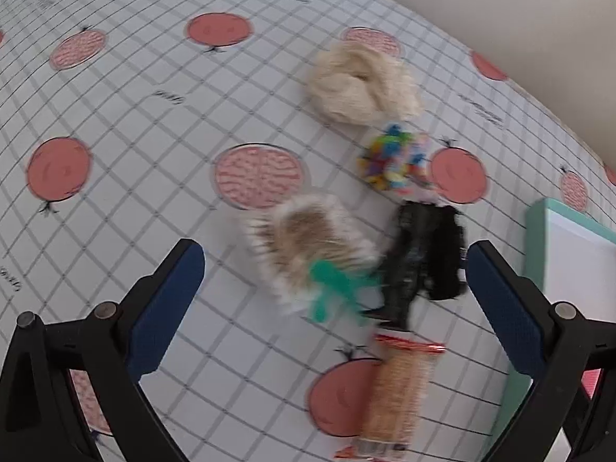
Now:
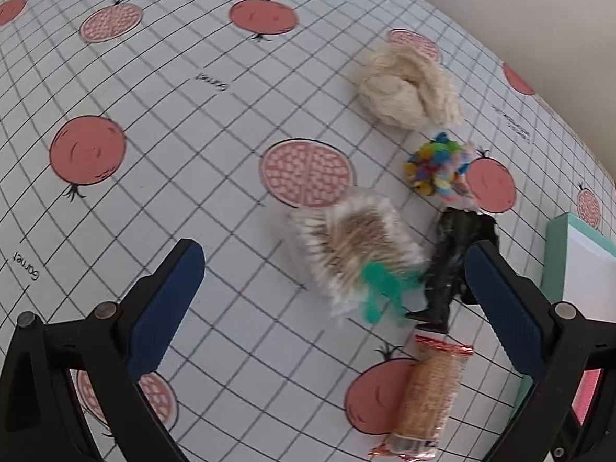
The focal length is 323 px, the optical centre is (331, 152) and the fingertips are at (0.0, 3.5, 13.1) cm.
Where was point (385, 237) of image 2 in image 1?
[331, 234]
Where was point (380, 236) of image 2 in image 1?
[326, 234]
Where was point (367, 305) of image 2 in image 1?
[317, 304]
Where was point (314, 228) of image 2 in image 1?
[258, 228]
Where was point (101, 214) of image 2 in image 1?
[71, 227]
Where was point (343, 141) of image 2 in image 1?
[295, 142]
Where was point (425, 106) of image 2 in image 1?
[377, 100]
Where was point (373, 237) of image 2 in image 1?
[318, 235]
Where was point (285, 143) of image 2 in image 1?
[237, 149]
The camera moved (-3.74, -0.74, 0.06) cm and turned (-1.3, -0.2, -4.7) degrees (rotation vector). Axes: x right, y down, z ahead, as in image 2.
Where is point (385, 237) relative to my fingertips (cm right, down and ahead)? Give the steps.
Match in image 1: (331, 234)
Lens distortion: small
With the camera's turn undone = (331, 234) rotated by (1.3, 0.2, 4.7) degrees = (326, 226)
Shift in x = 326 − 385 = -59 px
Pixels from centre = 326 − 331 = -5 px
Depth = (focal length × move right − pixels from centre × move ahead) ÷ shift = (323 × (-3.74) − (-5) × 0.06) ÷ (-59) = (-1208.02 − (-0.3)) ÷ (-59) = -1207.72 ÷ (-59) = 20.5 cm
Right of the camera = (x − centre x) × depth ÷ focal length = (385 − 331) × 20.5 ÷ 323 = 3.4 cm
Down from the camera = (y − centre y) × depth ÷ focal length = (237 − 152) × 20.5 ÷ 323 = 5.4 cm
Offset = (right, down, depth) − fingertips = (3.4, 5.4, 20.5) − (0.0, 3.5, 13.1) = (3.4, 1.9, 7.4) cm
Between the fingers? no
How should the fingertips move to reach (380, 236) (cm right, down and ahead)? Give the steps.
Match in image 1: (326, 234)
Lens distortion: small
With the camera's turn undone = (326, 234) rotated by (1.3, 0.2, 4.7) degrees = (321, 226)
Shift in x = 321 − 380 = -59 px
Pixels from centre = 321 − 331 = -10 px
Depth = (focal length × move right − pixels from centre × move ahead) ÷ shift = (323 × (-3.74) − (-10) × 0.06) ÷ (-59) = (-1208.02 − (-0.6)) ÷ (-59) = -1207.42 ÷ (-59) = 20.5 cm
Right of the camera ≈ 3.2 cm
Down from the camera ≈ 5.5 cm
Offset = (right, down, depth) − fingertips = (3.2, 5.5, 20.5) − (0.0, 3.5, 13.1) = (3.2, 2.0, 7.4) cm
Between the fingers? no
